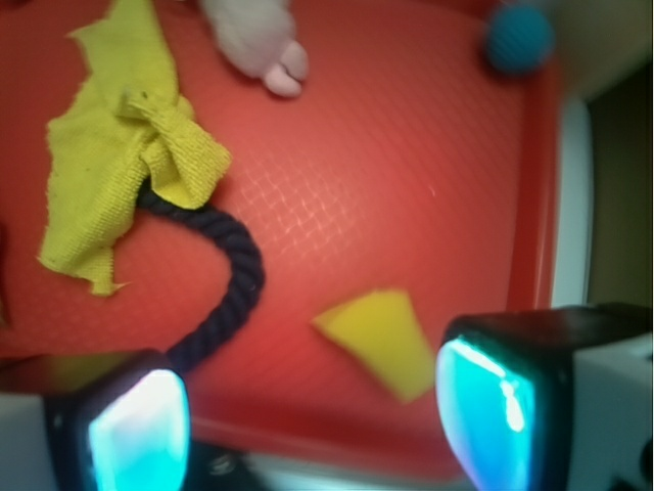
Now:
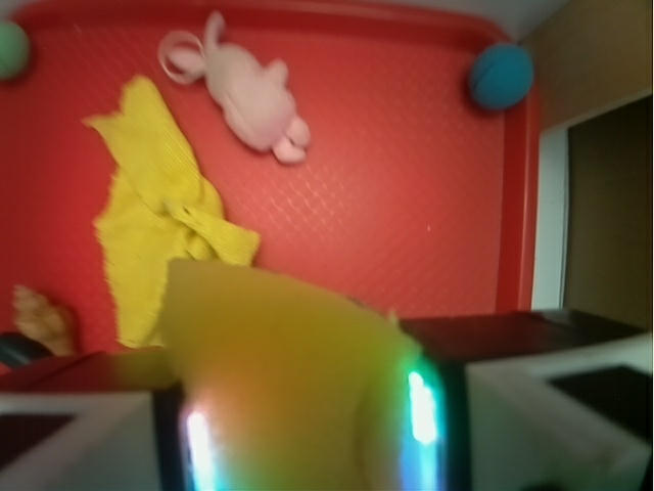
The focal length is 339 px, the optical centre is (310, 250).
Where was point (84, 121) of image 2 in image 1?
[69, 34]
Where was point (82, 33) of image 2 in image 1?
out of view
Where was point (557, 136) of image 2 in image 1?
[579, 116]
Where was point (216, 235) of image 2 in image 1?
[173, 131]
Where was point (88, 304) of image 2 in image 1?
[22, 224]
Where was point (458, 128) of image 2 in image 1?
[471, 90]
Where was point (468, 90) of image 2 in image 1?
[484, 55]
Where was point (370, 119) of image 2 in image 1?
[376, 66]
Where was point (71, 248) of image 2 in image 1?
[21, 159]
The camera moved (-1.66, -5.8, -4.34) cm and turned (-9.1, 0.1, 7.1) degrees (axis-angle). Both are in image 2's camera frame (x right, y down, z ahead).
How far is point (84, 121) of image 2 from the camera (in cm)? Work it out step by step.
Same point in image 1: (69, 34)
Lens distortion: too large to triangulate
Depth by eye ≈ 21.1 cm
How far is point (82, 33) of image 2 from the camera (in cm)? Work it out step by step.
Same point in image 1: out of view, so can't triangulate
Depth by eye ≈ 20.7 cm
